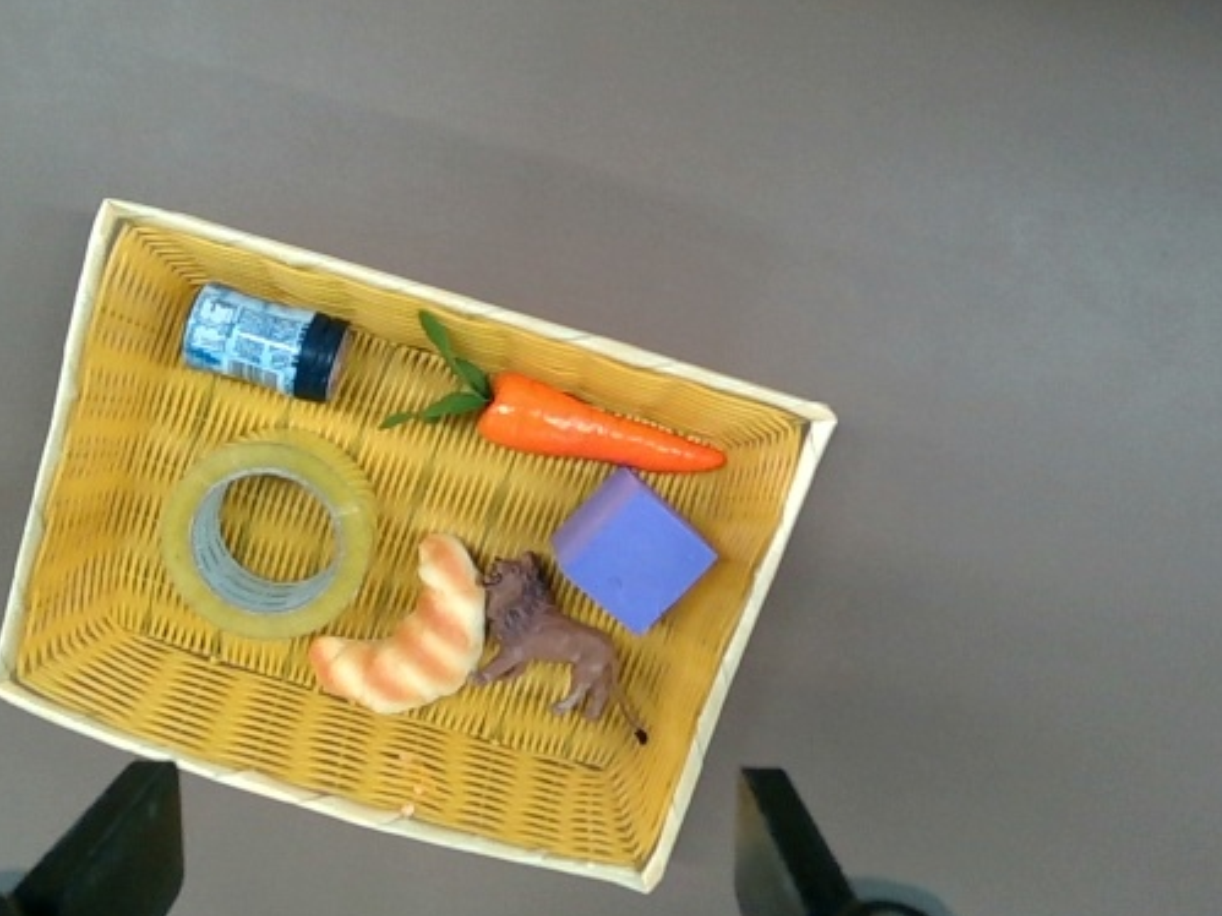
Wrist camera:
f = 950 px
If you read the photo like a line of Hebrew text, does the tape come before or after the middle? after
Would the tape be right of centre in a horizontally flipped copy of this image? yes
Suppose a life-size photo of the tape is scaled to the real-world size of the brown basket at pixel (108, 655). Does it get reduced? no
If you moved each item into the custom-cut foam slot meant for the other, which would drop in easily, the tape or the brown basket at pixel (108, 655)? the tape
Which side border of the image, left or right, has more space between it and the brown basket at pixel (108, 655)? right
